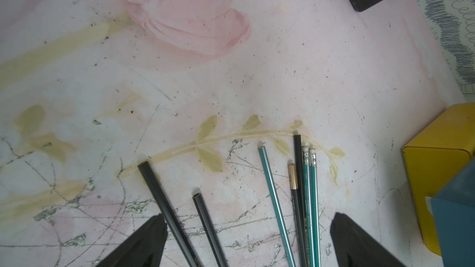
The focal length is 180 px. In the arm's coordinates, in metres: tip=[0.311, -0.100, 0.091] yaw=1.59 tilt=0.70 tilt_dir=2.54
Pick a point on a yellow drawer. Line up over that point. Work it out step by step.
Yellow drawer: pixel (437, 168)
Where the gripper would land: (213, 190)
Gap right in the image ≈ 0.315 m
Gap up in the image ≈ 0.005 m
Image right, in the arm's axes = (cos(yaw), sin(yaw)) = (cos(1.59), sin(1.59)) = (-0.019, 1.000)
Image up, in the arm's axes = (-sin(yaw), cos(yaw)) = (-1.000, -0.019)
Move = gap right × image right + gap up × image up = 0.315 × (-0.019, 1.000) + 0.005 × (-1.000, -0.019) = (-0.011, 0.315) m
New position = tip + move = (0.311, -0.100) + (-0.011, 0.315) = (0.300, 0.215) m
Length of the move = √((-0.011)² + 0.315²) = 0.315 m
Already lined up (within 0.02 m)? 0.315 ≥ 0.02, so no
